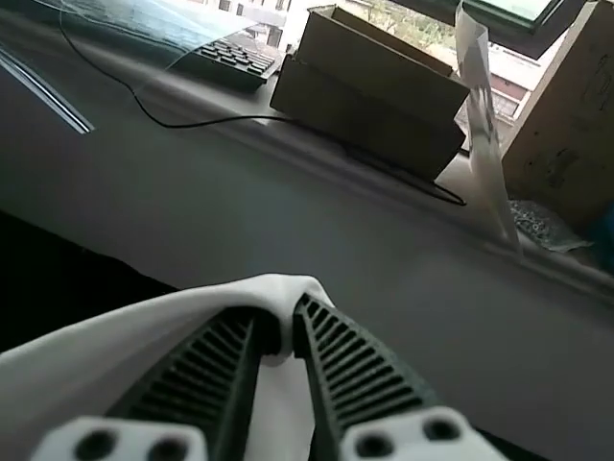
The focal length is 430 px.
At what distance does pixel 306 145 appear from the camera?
48.1 centimetres

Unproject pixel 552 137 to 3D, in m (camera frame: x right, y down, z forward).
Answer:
(0.294, -0.101, 0.517)

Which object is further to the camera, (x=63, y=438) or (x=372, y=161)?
(x=372, y=161)

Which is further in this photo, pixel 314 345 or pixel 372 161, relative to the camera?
pixel 372 161

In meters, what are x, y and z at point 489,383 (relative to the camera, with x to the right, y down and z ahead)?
(0.229, 0.195, 0.536)

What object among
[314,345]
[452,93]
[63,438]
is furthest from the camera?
[452,93]

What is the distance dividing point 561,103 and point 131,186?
1.730 feet

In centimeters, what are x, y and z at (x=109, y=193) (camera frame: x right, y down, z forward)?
(-25.5, -4.0, 57.9)

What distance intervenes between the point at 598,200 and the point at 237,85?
1.512 ft

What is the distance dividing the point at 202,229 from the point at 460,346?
0.35m

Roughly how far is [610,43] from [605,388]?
0.38 meters

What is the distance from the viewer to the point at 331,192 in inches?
19.26

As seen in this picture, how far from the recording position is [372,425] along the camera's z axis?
0.250ft

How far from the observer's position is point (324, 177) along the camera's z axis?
485 millimetres

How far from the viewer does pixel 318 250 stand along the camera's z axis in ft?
1.72

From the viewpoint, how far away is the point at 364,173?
475 millimetres

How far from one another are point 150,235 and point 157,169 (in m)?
0.10

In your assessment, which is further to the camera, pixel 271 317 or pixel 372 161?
pixel 372 161

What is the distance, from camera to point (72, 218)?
618 millimetres

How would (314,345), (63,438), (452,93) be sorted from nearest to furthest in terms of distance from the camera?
(63,438) → (314,345) → (452,93)

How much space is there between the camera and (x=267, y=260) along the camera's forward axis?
0.55m

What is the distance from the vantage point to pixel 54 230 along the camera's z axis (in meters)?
0.64

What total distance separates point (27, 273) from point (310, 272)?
357mm
